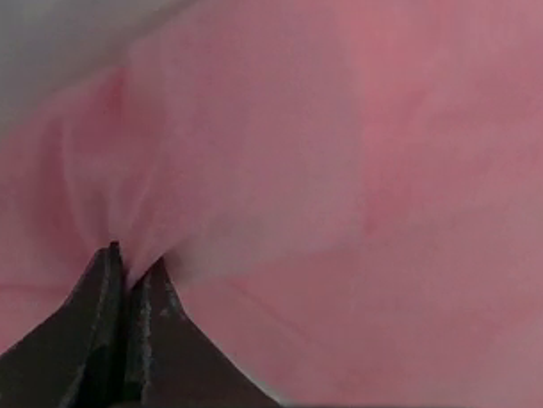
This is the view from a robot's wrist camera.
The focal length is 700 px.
(1) From the point at (81, 405), how far is the point at (529, 0) in inches? Digits only.
Solution: 8.2
(2) Taking depth into account, what's the distance between the point at (255, 339) and the point at (392, 253) in inches? Digits only.
Solution: 2.2
(3) I'm trying to tell which is farther from the camera, the point at (98, 120) or the point at (529, 0).
Solution: point at (529, 0)
(4) Distance from camera: which is greater, the point at (102, 312) or the point at (81, 405)?
Solution: point at (102, 312)
(5) Tell me the distance from the camera to the point at (255, 339). Use inches. Digits only.
Solution: 9.4
